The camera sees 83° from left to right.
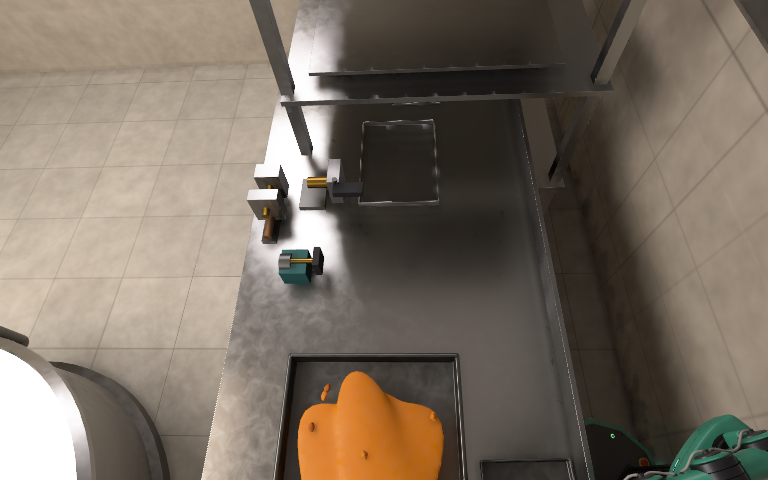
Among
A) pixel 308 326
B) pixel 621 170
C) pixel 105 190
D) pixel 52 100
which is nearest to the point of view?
pixel 308 326

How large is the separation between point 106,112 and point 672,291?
4.46 meters

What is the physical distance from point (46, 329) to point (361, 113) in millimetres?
2505

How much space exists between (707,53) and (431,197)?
1271mm

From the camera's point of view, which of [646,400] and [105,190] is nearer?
[646,400]

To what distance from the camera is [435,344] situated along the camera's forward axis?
1792mm

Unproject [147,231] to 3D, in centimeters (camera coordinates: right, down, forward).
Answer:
(-174.8, -6.3, 319.1)

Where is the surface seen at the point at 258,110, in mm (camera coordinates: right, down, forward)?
(-1091, -1126, 3754)

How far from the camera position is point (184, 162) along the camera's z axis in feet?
11.50

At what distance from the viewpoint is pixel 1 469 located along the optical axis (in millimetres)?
1810

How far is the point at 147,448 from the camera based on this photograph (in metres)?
2.37

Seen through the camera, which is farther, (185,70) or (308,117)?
(185,70)

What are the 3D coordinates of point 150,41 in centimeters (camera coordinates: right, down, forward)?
(-209.8, -178.3, 387.8)

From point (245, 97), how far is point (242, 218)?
4.261 ft

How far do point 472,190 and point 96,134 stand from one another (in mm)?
3380

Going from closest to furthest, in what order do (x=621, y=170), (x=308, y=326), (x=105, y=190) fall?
(x=308, y=326) → (x=621, y=170) → (x=105, y=190)

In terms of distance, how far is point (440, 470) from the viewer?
155.3cm

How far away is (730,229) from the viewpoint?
1641 mm

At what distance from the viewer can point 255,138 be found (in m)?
3.59

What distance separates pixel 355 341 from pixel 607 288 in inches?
68.28

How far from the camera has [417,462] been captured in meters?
1.49

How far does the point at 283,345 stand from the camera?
1.83m
